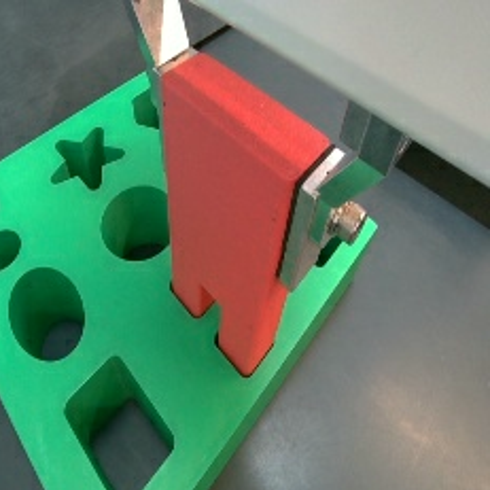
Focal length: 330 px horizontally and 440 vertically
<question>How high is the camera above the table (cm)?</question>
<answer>About 22.0 centimeters</answer>
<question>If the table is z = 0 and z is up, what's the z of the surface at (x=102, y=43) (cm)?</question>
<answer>About 4.1 centimeters</answer>
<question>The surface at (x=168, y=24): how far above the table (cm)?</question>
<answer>About 15.8 centimeters</answer>
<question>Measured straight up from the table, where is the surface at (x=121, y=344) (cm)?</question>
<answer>About 4.8 centimeters</answer>
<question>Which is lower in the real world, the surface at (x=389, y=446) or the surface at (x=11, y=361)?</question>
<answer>The surface at (x=389, y=446)</answer>
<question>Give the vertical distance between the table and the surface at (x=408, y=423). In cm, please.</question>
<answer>About 0.0 centimeters</answer>
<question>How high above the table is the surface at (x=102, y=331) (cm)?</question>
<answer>About 4.8 centimeters</answer>
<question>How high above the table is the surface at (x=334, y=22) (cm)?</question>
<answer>About 18.8 centimeters</answer>
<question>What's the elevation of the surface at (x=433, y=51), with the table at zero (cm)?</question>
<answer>About 19.1 centimeters</answer>
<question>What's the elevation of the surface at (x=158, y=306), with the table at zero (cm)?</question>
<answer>About 4.9 centimeters</answer>
